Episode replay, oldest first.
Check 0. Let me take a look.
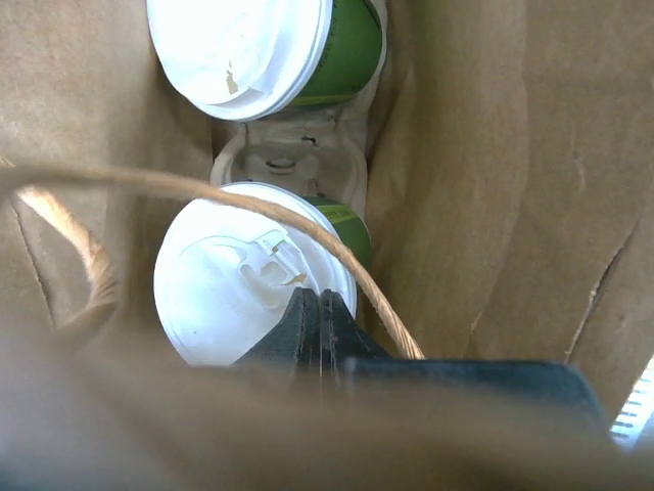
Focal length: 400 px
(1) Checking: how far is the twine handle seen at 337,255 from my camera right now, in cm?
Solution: 15.0 cm
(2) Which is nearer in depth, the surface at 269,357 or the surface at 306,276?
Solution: The surface at 269,357
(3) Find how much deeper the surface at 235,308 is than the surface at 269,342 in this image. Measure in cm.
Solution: 6.6 cm
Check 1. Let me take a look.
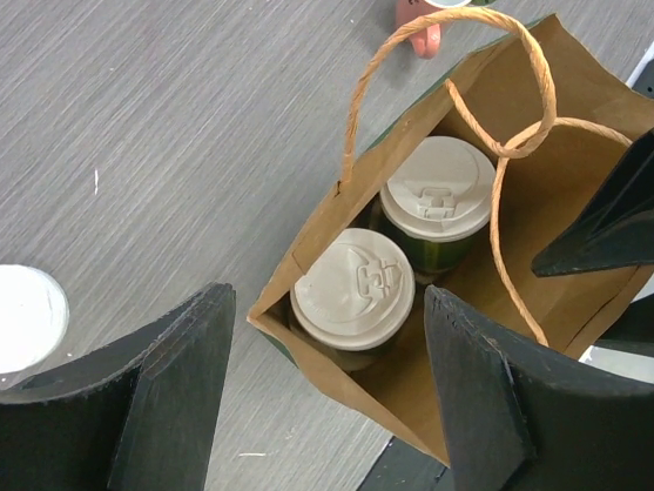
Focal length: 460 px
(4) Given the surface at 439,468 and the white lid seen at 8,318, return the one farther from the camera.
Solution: The surface at 439,468
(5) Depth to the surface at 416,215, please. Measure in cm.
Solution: 33.0 cm
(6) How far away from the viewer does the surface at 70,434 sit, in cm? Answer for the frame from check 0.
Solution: 3.0 cm
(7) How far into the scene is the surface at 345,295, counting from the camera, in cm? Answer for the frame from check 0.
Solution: 15.1 cm
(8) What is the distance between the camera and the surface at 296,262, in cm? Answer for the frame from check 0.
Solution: 15.2 cm
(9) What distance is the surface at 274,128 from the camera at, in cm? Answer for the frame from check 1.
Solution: 46.5 cm
